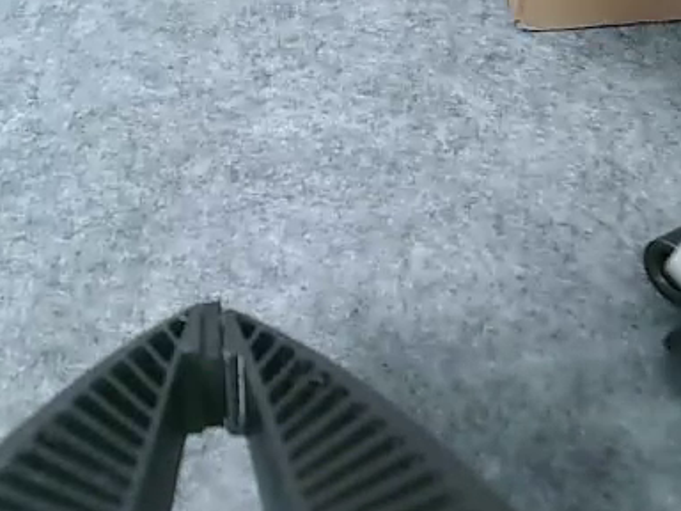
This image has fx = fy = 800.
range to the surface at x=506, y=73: 24.7cm
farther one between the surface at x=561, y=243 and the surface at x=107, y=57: the surface at x=107, y=57
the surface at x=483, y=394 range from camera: 19.6cm
